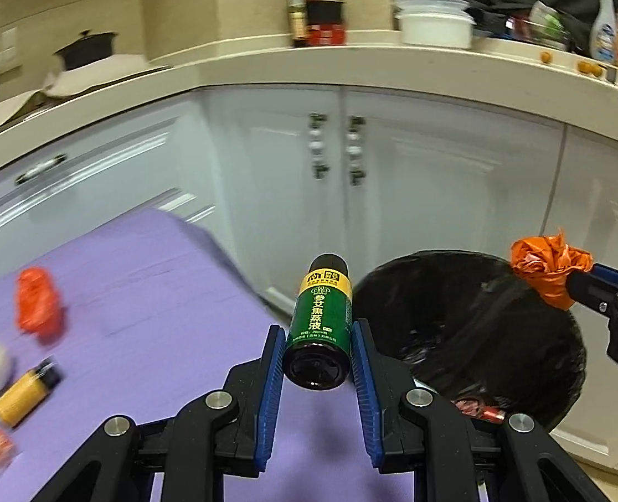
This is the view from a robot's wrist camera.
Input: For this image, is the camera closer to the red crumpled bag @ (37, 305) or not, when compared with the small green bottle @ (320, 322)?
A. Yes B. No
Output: B.
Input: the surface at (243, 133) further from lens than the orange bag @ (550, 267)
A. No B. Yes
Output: B.
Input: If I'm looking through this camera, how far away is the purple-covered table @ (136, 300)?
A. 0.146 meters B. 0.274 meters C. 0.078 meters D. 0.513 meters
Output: B.
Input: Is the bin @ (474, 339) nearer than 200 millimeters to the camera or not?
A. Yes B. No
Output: B.
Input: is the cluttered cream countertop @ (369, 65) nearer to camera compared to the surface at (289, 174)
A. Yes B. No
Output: A.
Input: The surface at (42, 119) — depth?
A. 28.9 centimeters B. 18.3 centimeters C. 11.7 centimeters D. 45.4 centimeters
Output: D.
